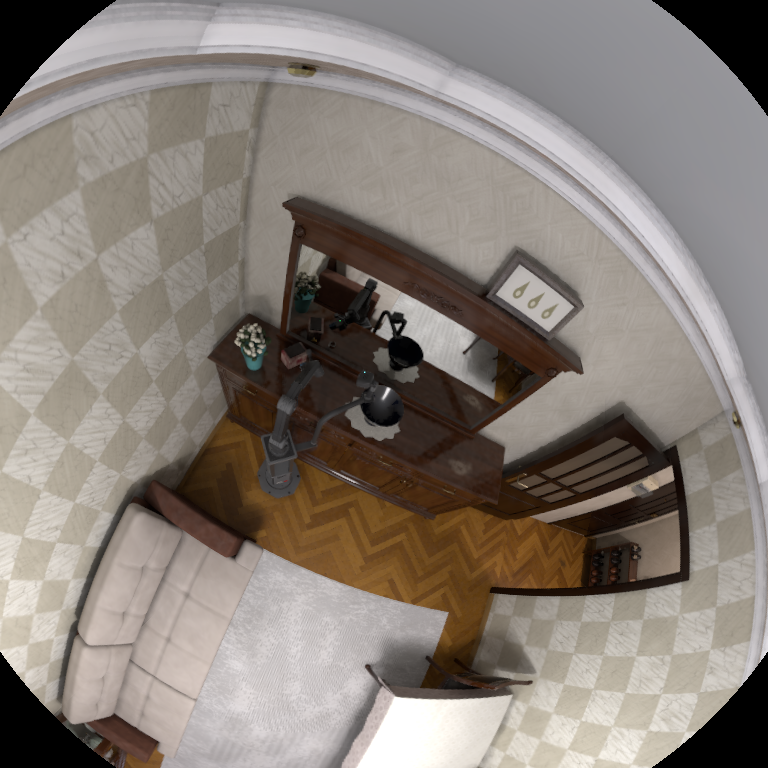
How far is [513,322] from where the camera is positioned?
112.5cm

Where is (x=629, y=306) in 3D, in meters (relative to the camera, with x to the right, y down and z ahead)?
(1.134, -0.358, 0.920)

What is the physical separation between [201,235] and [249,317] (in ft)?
2.766

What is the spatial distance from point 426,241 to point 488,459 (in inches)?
59.73

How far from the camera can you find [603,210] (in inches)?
26.48

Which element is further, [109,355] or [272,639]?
[272,639]

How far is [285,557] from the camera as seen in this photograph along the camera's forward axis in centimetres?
197.8

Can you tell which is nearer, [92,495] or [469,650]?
[92,495]

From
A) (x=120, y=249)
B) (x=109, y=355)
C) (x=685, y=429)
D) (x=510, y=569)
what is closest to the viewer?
(x=120, y=249)

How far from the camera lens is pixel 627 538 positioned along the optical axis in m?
2.515

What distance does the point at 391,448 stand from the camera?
5.554ft

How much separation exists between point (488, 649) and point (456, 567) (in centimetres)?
101.3

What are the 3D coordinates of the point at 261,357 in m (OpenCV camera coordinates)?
(-0.723, -0.156, 1.554)

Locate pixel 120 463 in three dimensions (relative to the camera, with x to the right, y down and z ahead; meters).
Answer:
(-1.474, 0.445, 1.043)

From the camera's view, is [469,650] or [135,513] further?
[469,650]

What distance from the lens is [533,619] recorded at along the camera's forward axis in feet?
5.299

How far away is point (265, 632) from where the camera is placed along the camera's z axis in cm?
153.8

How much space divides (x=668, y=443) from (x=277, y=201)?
9.999 feet

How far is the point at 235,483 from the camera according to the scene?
2152mm

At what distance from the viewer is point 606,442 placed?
1393mm

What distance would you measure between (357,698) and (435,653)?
2.893 feet

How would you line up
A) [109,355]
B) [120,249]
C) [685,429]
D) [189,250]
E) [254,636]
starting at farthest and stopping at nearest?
1. [254,636]
2. [685,429]
3. [189,250]
4. [109,355]
5. [120,249]

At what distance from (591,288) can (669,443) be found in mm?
1585
